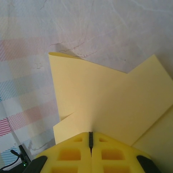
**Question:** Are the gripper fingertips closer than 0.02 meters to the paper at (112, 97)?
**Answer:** no

